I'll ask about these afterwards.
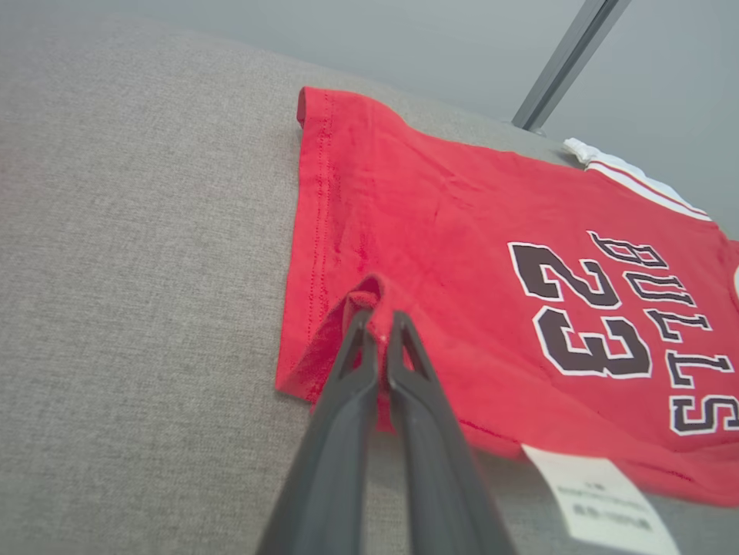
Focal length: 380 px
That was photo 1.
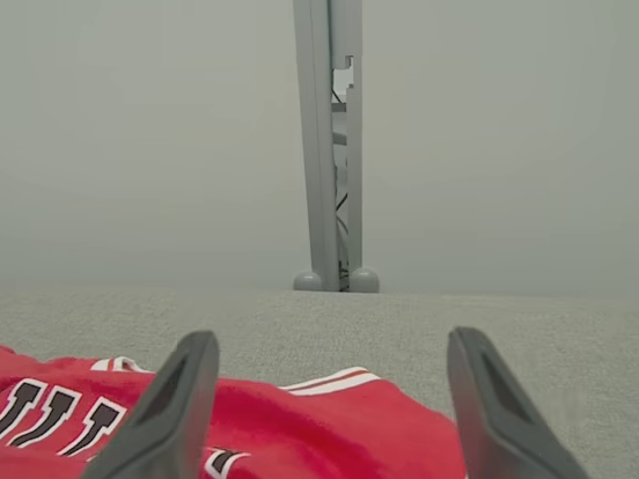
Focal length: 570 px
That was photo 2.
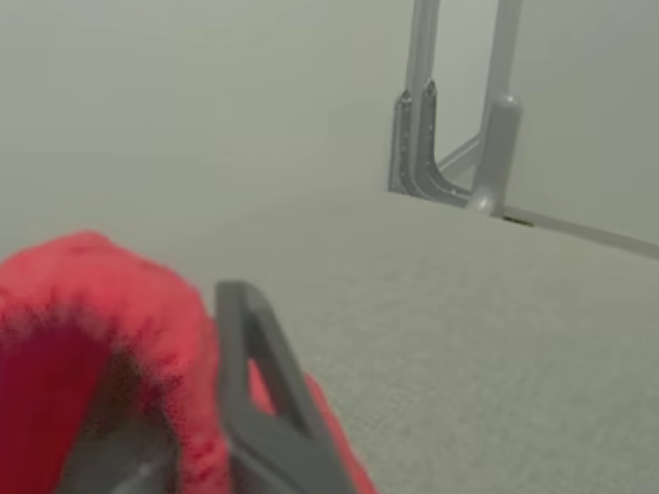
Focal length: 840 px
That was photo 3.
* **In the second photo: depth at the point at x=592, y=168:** 67 cm.
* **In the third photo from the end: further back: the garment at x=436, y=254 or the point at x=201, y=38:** The point at x=201, y=38.
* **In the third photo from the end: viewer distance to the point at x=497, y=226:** 26 cm.
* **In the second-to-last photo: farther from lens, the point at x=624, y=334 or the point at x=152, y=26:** The point at x=152, y=26.
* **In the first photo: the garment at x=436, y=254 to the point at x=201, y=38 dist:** 29 cm.
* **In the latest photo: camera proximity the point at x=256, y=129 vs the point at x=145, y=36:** The point at x=145, y=36.
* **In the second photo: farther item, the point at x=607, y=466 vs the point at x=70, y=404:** The point at x=607, y=466.
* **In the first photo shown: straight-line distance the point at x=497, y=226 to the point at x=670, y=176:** 78 cm.
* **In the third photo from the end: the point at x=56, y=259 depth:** 17 cm.
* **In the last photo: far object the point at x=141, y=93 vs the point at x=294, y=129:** The point at x=294, y=129.
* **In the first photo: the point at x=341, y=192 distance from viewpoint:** 23 cm.
